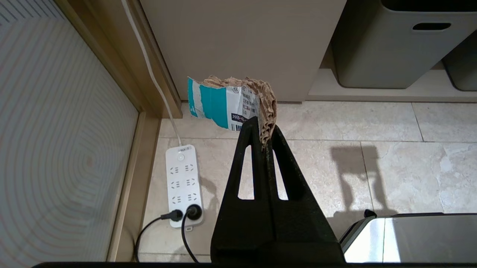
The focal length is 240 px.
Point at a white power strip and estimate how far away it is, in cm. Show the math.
Position in the image: (184, 194)
Endpoints: (178, 146), (188, 226)
Size in the image = sqrt((188 - 178)**2 + (226 - 146)**2) = 81 px
Physical size ~ 23.0 cm
Distance = focal length * physical size / size in the image = 240 * 23.0 / 81 = 68.1 cm
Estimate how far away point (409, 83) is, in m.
0.75
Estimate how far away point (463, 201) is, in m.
0.68
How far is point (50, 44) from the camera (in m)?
0.37
